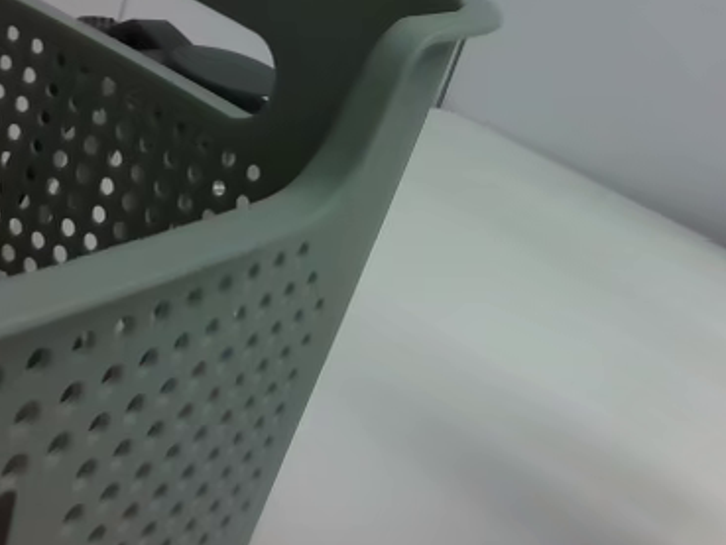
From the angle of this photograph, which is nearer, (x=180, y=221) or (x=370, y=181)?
(x=370, y=181)

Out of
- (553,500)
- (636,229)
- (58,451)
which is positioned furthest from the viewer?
(636,229)

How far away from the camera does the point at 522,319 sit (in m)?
0.603

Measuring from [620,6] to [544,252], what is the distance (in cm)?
23.1

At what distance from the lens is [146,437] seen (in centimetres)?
23.1

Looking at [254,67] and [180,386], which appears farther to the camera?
[254,67]

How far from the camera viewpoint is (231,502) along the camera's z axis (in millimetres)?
294

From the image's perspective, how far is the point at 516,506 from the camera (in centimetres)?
45.1

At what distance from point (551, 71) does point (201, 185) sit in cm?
55.3

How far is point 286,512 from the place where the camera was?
1.323ft

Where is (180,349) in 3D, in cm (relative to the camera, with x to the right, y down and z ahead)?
(-3.4, 1.4, 22.4)

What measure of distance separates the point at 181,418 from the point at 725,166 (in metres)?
0.653

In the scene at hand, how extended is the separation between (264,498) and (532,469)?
0.186 metres

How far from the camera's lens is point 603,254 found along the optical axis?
28.54 inches

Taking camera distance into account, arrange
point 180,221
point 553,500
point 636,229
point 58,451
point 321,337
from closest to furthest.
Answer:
point 58,451
point 321,337
point 180,221
point 553,500
point 636,229

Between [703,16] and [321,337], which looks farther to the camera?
[703,16]

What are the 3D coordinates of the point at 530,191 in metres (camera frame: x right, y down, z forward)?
(0.110, -0.053, 0.785)

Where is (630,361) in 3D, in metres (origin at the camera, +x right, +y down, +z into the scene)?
(0.133, 0.044, 0.600)

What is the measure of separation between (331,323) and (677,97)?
59.1 cm

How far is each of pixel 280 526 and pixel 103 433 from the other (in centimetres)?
18.9

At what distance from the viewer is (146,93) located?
358 millimetres

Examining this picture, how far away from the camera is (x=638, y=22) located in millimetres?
824

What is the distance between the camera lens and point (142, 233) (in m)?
0.366
